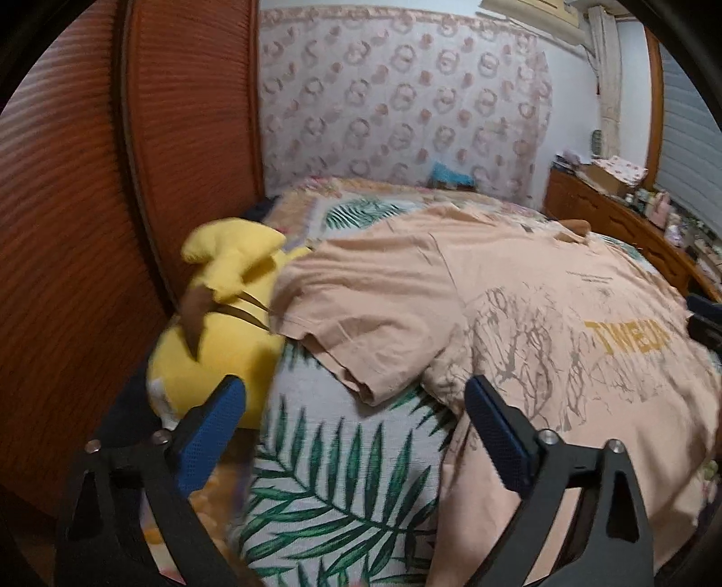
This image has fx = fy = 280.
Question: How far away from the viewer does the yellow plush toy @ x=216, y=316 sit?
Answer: 0.31 meters

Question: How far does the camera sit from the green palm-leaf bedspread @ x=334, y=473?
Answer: 0.12 meters

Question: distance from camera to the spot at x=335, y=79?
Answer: 1.47 meters

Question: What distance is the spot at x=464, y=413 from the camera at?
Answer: 0.14 meters

